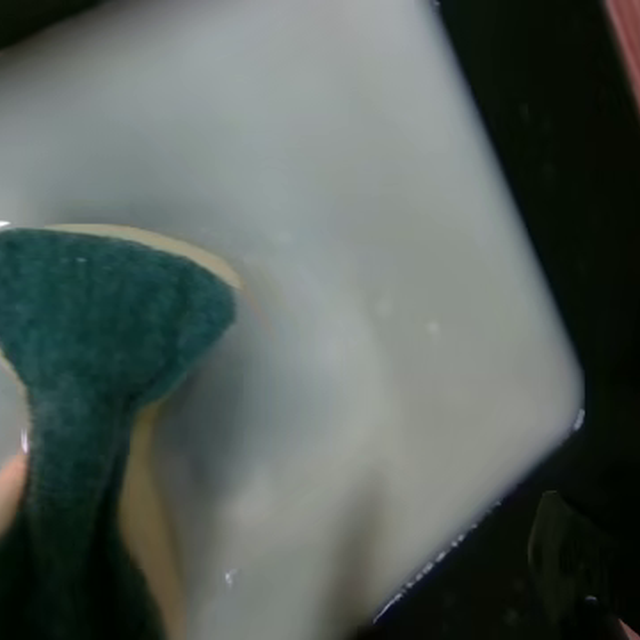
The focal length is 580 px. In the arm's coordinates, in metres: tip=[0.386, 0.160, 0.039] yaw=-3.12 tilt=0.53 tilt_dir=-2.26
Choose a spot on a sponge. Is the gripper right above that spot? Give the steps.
Sponge: at (107, 310)
Going straight down, the gripper lands at: (169, 448)
Error right in the image ≈ -0.019 m
Error up in the image ≈ 0.035 m
Image right, in the arm's axes = (cos(yaw), sin(yaw)) = (cos(-3.12), sin(-3.12)) = (-1.000, -0.022)
Image up, in the arm's axes = (-sin(yaw), cos(yaw)) = (0.022, -1.000)
Move = error right * image right + error up * image up = -0.019 * (-1.000, -0.022) + 0.035 * (0.022, -1.000) = (0.020, -0.035) m
Target = tip + move = (0.386, 0.160) + (0.020, -0.035) = (0.406, 0.125) m
Distance to move = sqrt(0.020^2 + (-0.035)^2) = 0.040 m
Lined up (within 0.02 m)? 0.040 >= 0.02, so no
